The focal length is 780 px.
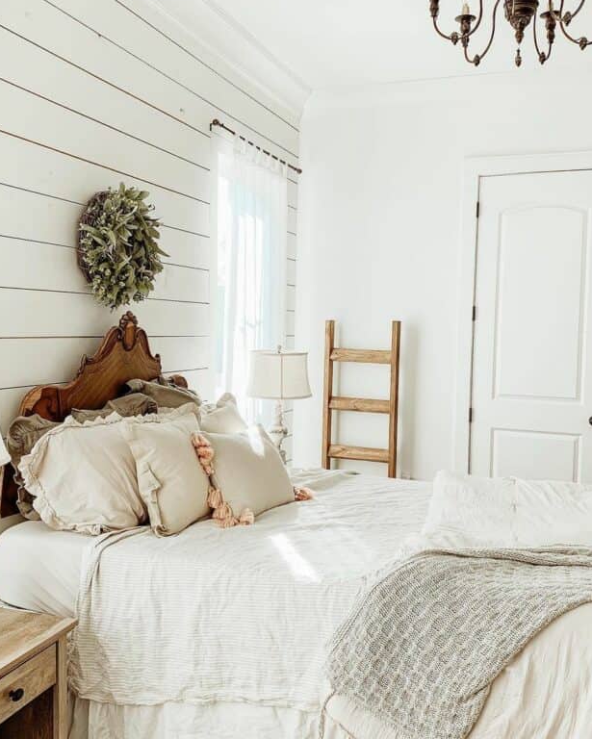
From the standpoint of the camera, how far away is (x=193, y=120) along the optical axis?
3.59 metres

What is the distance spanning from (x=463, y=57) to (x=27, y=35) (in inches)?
93.9

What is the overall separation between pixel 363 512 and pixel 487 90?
273cm

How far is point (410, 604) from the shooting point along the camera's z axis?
186 centimetres

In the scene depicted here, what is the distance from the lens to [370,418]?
4731 millimetres

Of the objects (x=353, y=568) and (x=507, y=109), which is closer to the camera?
(x=353, y=568)

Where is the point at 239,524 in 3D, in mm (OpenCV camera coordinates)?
(-187, 514, 2552)

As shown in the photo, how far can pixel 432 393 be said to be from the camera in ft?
15.0

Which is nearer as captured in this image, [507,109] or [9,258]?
[9,258]

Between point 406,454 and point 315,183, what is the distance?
1751 mm

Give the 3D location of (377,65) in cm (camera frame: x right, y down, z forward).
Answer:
(44, -162, 423)

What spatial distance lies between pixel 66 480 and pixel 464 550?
3.92 feet

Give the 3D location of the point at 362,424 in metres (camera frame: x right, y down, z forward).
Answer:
(0.41, 0.34, 4.76)

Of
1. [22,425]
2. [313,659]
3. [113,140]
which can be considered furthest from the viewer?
[113,140]

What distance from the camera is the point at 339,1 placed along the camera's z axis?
342cm

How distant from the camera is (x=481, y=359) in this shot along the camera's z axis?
4466mm

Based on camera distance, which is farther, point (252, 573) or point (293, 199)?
point (293, 199)

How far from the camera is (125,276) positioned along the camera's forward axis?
290 centimetres

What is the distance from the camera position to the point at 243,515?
8.52ft

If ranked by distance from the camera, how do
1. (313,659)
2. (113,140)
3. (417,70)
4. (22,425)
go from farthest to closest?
(417,70)
(113,140)
(22,425)
(313,659)

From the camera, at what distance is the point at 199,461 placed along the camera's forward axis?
8.73 ft

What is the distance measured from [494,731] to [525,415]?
114 inches

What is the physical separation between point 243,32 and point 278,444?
6.34ft
